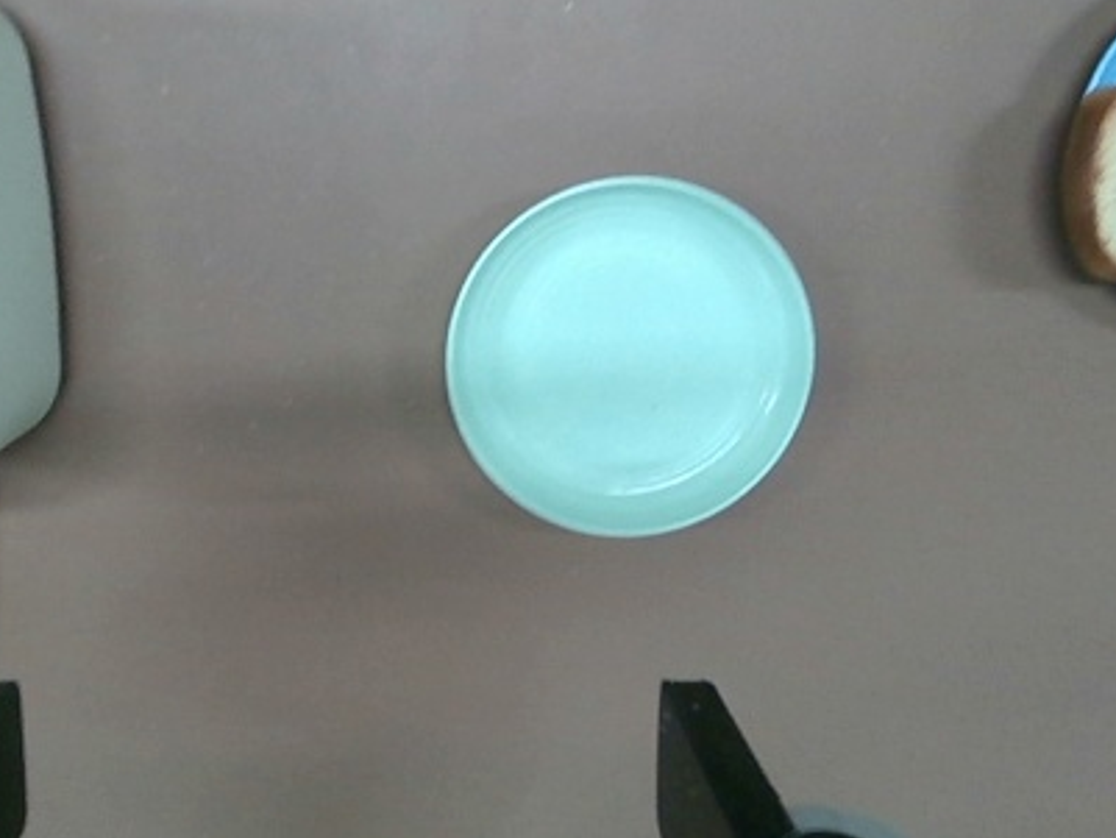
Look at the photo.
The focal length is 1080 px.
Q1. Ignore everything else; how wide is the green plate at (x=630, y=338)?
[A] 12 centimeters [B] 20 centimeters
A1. [B] 20 centimeters

